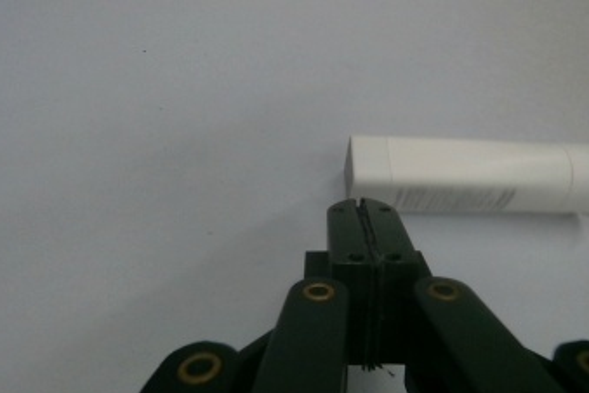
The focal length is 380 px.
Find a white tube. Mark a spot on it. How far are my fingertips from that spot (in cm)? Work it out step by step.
Where the fingertips would meet: at (352, 234), depth ~ 11.4 cm
White tube: at (485, 176), depth ~ 12.7 cm
Ahead = object depth - fingertip depth = 12.7 - 11.4 = 1.3 cm
Right of the fingertips ~ 4.6 cm
Down from the fingertips ~ -1.8 cm
Distance = sqrt(ahead**2 + right**2 + down**2) = sqrt(1.3**2 + 4.6**2 + (-1.8)**2) = 5.1 cm
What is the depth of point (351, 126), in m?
0.152
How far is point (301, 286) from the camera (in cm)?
7.4
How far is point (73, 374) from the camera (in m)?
0.100
